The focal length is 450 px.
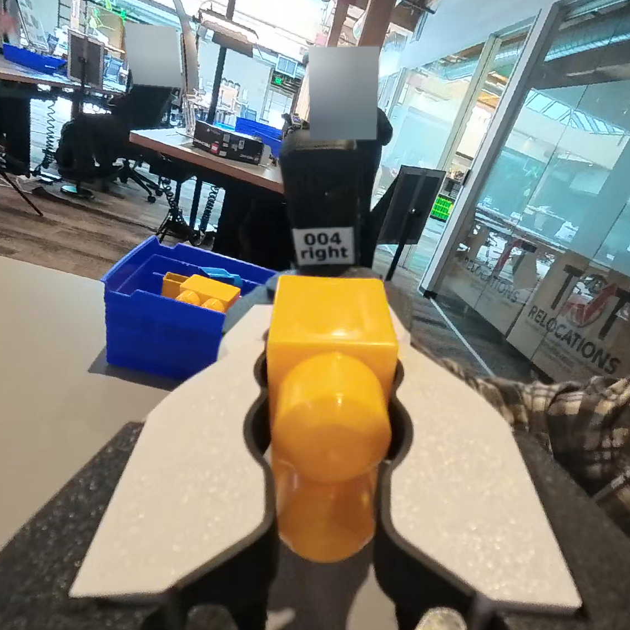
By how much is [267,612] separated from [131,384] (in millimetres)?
295

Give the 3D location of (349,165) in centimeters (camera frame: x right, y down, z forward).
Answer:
(2.1, -8.0, 26.6)

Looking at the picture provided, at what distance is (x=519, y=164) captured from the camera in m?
3.65

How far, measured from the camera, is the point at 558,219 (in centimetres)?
303.0

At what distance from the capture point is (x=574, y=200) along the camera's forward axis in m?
2.93

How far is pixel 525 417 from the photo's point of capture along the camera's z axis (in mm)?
440

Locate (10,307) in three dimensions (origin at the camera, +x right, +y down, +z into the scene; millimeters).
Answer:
(-370, -2, 569)

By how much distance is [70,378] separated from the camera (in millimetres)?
474

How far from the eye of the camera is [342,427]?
0.09 meters

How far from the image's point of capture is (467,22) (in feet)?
17.89

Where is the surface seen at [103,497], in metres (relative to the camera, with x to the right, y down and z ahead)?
(-0.036, 0.031, 0.073)

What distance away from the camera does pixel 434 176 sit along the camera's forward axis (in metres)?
1.85

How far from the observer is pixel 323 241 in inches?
11.84
